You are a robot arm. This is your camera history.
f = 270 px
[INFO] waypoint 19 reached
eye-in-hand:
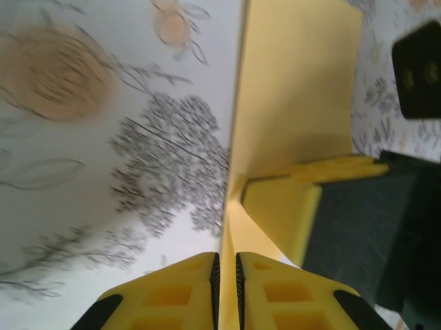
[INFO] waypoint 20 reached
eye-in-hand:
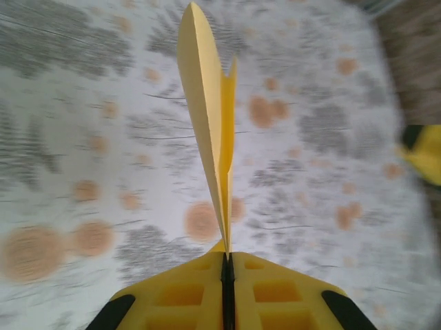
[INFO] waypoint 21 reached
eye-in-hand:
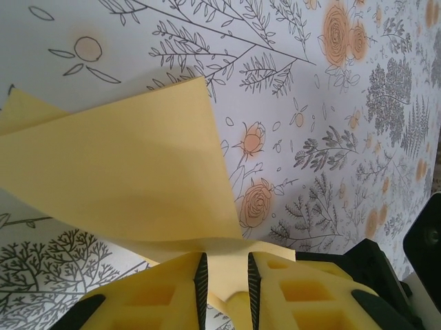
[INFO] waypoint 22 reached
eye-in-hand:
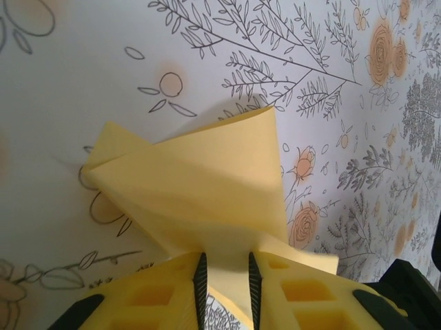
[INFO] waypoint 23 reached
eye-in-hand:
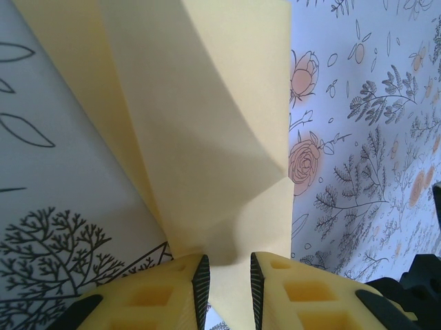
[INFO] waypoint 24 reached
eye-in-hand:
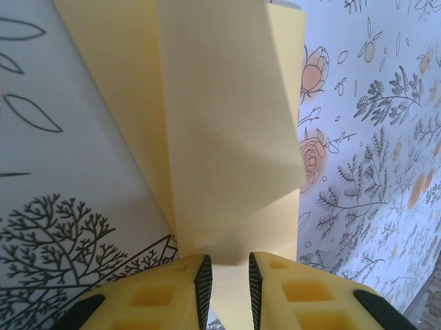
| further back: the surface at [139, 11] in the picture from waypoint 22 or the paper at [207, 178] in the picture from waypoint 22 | The paper at [207, 178] in the picture from waypoint 22 |
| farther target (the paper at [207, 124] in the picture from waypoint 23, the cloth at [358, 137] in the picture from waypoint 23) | The cloth |
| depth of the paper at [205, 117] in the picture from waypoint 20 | 9.4 cm |
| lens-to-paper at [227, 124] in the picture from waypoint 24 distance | 8.1 cm |
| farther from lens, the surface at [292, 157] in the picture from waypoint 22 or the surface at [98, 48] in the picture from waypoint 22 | The surface at [292, 157] in the picture from waypoint 22 |
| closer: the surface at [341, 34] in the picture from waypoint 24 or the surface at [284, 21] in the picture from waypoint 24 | The surface at [284, 21] in the picture from waypoint 24 |
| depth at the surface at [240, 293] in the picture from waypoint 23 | 10.8 cm |
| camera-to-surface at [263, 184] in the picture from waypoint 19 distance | 12.4 cm |
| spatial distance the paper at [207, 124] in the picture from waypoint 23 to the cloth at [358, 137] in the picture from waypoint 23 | 11.2 cm |
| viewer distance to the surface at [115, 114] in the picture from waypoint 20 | 25.1 cm |
